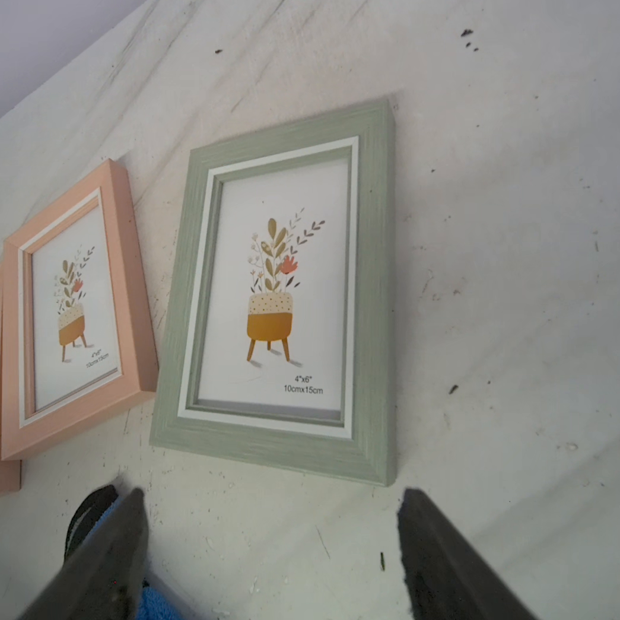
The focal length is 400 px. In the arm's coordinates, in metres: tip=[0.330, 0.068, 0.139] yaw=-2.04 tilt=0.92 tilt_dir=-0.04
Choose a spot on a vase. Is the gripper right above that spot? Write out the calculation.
Vase: at (269, 307)
Going straight down, the gripper lands at: (383, 482)
Gap right in the picture ≈ -0.067 m
Gap up in the picture ≈ 0.092 m
Picture right, in the arm's axes = (cos(yaw), sin(yaw)) = (cos(-2.04), sin(-2.04)) = (-0.452, -0.892)
Picture up, in the arm's axes = (-sin(yaw), cos(yaw)) = (0.892, -0.452)
Move = gap right × picture right + gap up × picture up = -0.067 × (-0.452, -0.892) + 0.092 × (0.892, -0.452) = (0.112, 0.018) m
New position = tip + move = (0.330, 0.068) + (0.112, 0.018) = (0.442, 0.086) m
Length of the move = √(0.112² + 0.018²) = 0.113 m
Lined up (within 0.02 m)? 0.113 ≥ 0.02, so no
